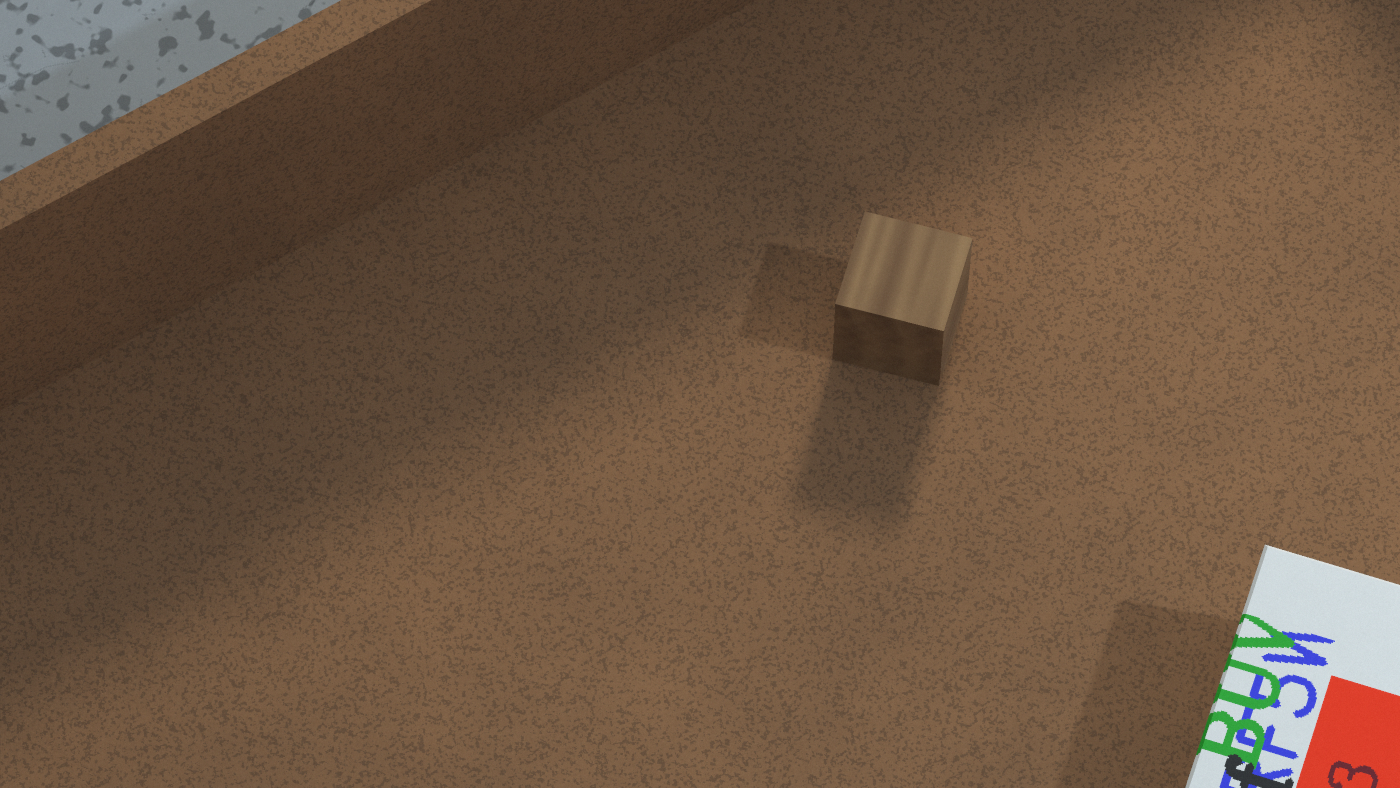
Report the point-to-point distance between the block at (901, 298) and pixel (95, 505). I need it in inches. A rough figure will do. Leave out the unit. 7
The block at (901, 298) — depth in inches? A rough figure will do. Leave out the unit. 47
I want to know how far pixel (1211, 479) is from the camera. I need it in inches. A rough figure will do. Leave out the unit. 47
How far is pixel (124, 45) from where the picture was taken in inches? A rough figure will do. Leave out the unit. 49
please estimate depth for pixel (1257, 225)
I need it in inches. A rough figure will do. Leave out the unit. 48
